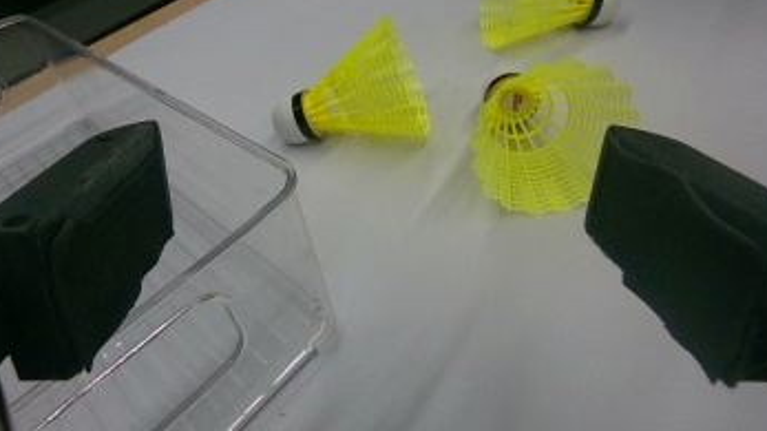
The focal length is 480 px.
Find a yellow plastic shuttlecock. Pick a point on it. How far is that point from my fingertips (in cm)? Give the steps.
Where the fingertips would meet: at (390, 174), depth ≈ 11.2 cm
Yellow plastic shuttlecock: at (551, 109), depth ≈ 22.0 cm
Forward = object depth - fingertip depth = 22.0 - 11.2 = 10.8 cm
Right of the fingertips ≈ 8.4 cm
Down from the fingertips ≈ -2.8 cm
Distance = √(forward² + right² + down²) = √(10.8² + 8.4² + (-2.8)²) = 14.0 cm
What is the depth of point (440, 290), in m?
0.185
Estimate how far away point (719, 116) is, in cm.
23.0
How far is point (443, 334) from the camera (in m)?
0.172
